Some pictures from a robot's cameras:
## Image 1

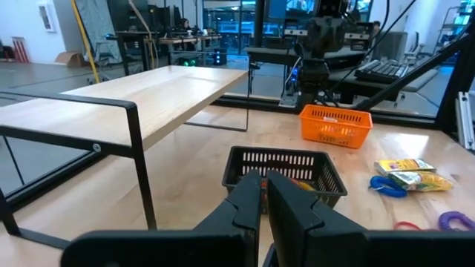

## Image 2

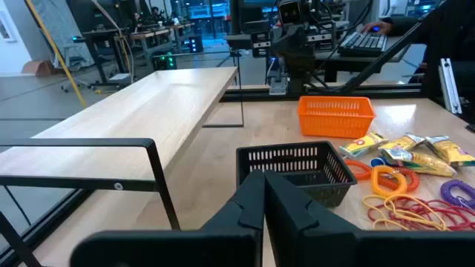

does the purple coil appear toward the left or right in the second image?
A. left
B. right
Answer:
B.
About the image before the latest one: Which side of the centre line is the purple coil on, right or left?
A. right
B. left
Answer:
A.
